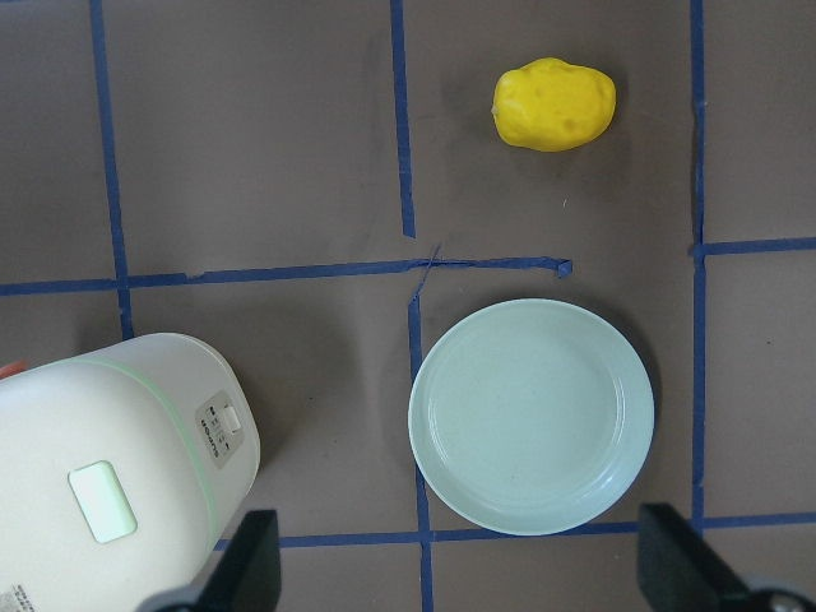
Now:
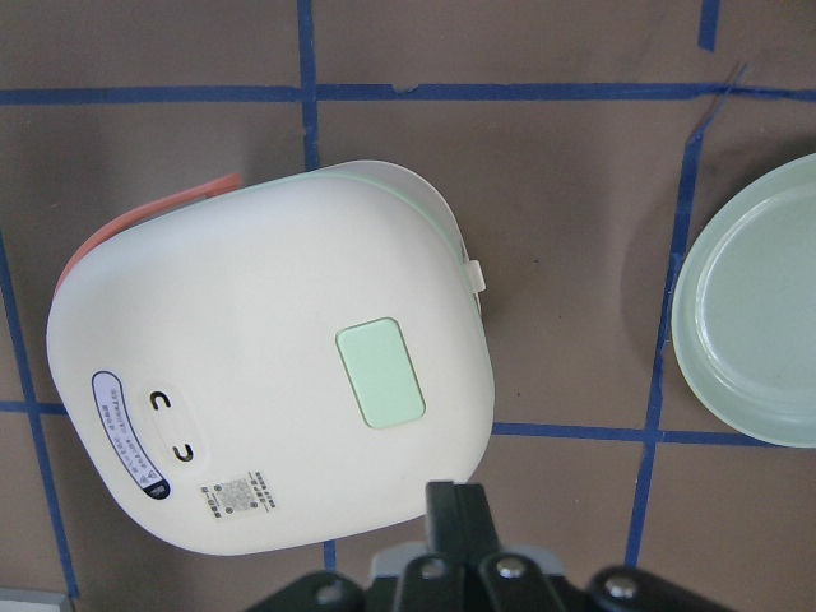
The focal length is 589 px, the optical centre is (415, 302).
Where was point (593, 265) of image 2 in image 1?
[354, 399]
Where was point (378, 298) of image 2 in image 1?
[95, 447]
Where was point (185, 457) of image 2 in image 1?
out of view
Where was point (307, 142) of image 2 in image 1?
[123, 319]
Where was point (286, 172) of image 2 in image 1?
[108, 342]
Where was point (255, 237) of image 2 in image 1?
[9, 410]
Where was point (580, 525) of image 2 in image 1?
out of view
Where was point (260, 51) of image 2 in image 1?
[84, 254]
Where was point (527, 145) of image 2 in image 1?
[291, 311]
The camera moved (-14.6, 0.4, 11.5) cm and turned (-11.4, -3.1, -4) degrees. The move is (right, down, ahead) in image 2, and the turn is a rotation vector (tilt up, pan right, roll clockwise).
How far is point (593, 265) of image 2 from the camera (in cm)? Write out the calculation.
Same point in image 1: (354, 399)
Lens distortion: small
With the camera's turn undone = (354, 399) rotated by (11.4, 3.1, 4) degrees = (384, 278)
Disparity in x = 384 − 593 = -209 px
Pixels from centre = 384 − 415 = -31 px
Depth = (focal length × move right − pixels from centre × move ahead) ÷ disparity = (589 × (-14.6) − (-31) × 11.5) ÷ (-209) = (-8599.4 − (-356.5)) ÷ (-209) = -8242.9 ÷ (-209) = 39.4 cm
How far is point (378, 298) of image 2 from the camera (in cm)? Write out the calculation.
Same point in image 1: (95, 447)
Lens distortion: small
With the camera's turn undone = (95, 447) rotated by (11.4, 3.1, 4) degrees = (137, 305)
Disparity in x = 137 − 378 = -241 px
Pixels from centre = 137 − 415 = -278 px
Depth = (focal length × move right − pixels from centre × move ahead) ÷ disparity = (589 × (-14.6) − (-278) × 11.5) ÷ (-241) = (-8599.4 − (-3197)) ÷ (-241) = -5402.4 ÷ (-241) = 22.4 cm
